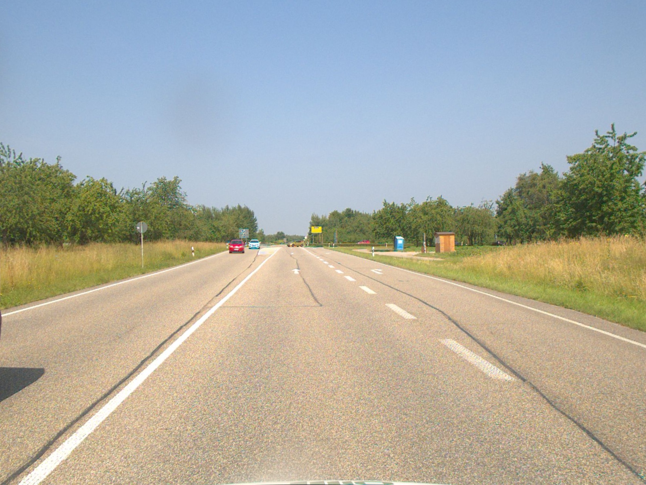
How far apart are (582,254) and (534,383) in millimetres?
17112

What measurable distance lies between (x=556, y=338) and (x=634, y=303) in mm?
5567

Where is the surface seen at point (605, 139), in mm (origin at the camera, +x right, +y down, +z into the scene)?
(19594, -6819, 45650)

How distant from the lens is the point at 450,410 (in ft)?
20.3

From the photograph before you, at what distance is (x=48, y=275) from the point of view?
7337 mm

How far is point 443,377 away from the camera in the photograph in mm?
7565

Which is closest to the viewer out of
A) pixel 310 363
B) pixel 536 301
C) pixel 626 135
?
pixel 310 363

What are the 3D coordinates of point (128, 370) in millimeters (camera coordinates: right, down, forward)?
(-2359, 1481, 7874)

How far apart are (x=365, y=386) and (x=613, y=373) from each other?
324 centimetres

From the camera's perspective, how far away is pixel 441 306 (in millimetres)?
15705

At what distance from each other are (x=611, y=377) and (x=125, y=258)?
3230 centimetres

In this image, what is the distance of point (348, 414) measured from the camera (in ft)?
19.6

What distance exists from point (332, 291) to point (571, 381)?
44.0 ft

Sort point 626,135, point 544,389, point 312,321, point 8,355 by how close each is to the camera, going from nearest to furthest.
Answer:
point 8,355 → point 544,389 → point 312,321 → point 626,135

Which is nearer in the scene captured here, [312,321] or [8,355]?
[8,355]

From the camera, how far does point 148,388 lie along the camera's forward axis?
6.94 meters

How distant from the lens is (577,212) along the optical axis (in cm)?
4269

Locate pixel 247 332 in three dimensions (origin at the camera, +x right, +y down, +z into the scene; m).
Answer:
(-1.32, 1.48, 11.34)

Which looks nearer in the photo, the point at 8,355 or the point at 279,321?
the point at 8,355

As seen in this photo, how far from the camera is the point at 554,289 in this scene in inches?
782

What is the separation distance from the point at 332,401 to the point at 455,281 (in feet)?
62.2

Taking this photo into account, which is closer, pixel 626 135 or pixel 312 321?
pixel 312 321

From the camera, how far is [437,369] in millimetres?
8154
